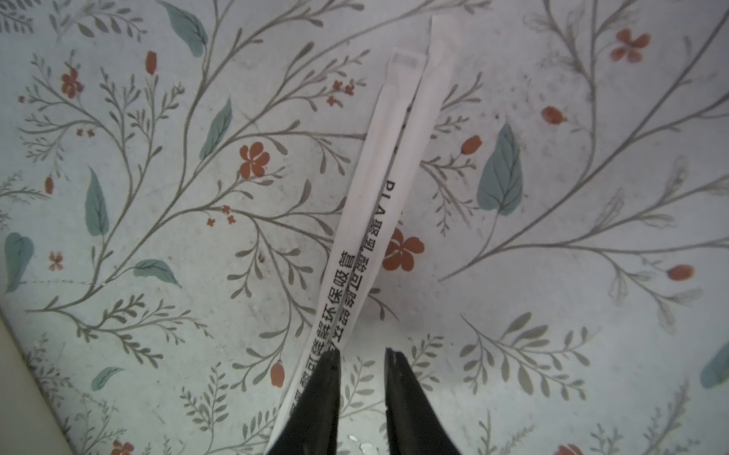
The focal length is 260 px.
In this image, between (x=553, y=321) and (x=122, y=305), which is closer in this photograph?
(x=553, y=321)

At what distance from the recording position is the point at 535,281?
3.98 inches

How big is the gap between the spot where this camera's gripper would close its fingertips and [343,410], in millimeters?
37

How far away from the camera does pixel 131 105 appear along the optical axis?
4.90 inches

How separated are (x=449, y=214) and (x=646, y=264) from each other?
0.239 feet

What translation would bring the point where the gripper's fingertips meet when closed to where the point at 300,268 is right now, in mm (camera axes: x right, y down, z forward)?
(-28, -32, 21)

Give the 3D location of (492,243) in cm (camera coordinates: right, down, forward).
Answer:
(5.3, 0.8, 10.3)

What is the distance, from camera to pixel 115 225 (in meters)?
0.130

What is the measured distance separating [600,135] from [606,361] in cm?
8.1

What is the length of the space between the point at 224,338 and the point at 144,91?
0.118 meters

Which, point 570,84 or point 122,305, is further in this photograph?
point 122,305

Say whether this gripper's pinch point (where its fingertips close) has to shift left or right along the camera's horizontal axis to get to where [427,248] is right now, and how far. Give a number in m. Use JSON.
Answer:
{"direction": "right", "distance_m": 0.027}

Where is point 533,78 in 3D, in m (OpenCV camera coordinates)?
(0.066, -0.052, 0.098)

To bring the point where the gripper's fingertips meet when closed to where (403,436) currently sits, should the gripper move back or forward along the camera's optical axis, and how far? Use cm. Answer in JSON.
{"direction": "back", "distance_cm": 2.9}

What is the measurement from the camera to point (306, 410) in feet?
0.222

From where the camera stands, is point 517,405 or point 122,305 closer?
point 517,405

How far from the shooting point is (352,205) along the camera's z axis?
11.0 centimetres

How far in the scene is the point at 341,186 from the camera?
111mm

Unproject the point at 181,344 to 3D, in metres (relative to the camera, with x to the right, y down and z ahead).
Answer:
(-0.089, 0.056, 0.127)

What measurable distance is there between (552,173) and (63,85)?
23.3 cm

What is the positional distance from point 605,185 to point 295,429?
0.419 feet

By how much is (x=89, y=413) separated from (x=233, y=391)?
3.50 inches

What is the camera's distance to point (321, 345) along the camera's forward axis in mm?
116

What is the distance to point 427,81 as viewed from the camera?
0.339 ft

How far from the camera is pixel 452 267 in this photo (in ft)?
0.347
